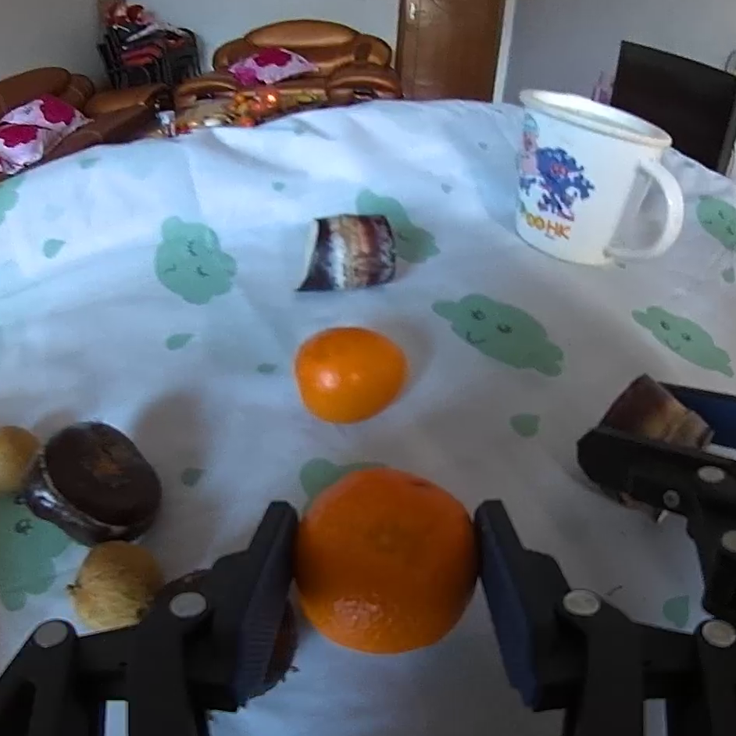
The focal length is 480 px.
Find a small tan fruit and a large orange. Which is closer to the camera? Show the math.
Small tan fruit: pixel (7, 457), depth ≈ 13.1 cm
Large orange: pixel (386, 559), depth ≈ 9.7 cm
Compare the depths: 9.7 < 13.1
Closer: large orange
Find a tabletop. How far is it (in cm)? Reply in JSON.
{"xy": [103, 328], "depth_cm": 20.5}
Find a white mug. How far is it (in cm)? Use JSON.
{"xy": [587, 195], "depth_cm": 24.1}
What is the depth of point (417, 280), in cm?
24.6
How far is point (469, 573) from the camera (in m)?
0.103
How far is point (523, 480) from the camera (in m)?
0.160
